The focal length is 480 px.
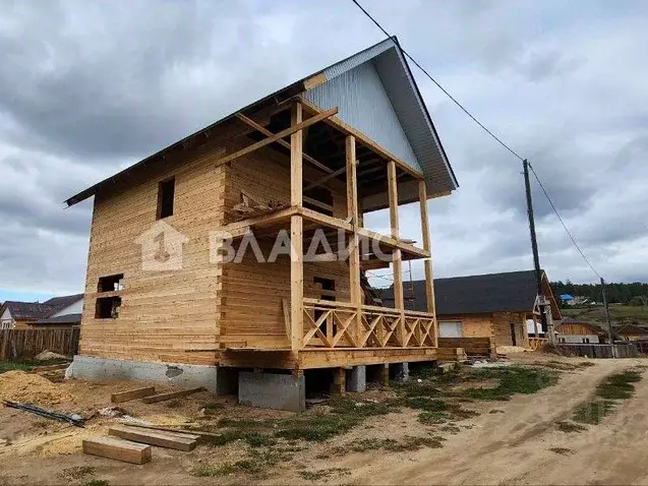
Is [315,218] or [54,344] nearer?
[315,218]

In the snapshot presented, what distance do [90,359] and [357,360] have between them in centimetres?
824

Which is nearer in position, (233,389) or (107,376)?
(233,389)

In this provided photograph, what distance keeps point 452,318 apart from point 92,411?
2546 cm

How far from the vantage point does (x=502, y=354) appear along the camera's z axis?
74.1 feet

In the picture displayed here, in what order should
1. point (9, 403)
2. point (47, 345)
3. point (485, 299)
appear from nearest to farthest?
1. point (9, 403)
2. point (47, 345)
3. point (485, 299)

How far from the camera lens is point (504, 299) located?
97.8 feet

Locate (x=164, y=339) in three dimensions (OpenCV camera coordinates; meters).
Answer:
(-4.02, 2.41, 11.59)

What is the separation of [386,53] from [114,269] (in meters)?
10.1

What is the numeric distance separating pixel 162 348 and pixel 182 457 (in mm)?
6366

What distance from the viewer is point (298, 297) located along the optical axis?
9398 millimetres

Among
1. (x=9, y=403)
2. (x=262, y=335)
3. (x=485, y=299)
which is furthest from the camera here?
(x=485, y=299)

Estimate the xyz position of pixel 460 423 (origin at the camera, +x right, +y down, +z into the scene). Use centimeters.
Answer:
(215, 290, 795)

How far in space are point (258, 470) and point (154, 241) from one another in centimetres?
892

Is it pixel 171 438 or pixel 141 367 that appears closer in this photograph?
pixel 171 438

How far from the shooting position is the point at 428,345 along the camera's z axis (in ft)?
48.3

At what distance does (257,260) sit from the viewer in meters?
11.7

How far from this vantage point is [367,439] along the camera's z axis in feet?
22.0

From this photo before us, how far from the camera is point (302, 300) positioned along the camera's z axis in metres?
9.49

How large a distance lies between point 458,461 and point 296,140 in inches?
269

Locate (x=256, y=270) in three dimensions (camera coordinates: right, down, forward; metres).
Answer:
(-1.71, 0.70, 11.80)

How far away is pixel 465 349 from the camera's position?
2020cm

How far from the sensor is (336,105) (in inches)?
464
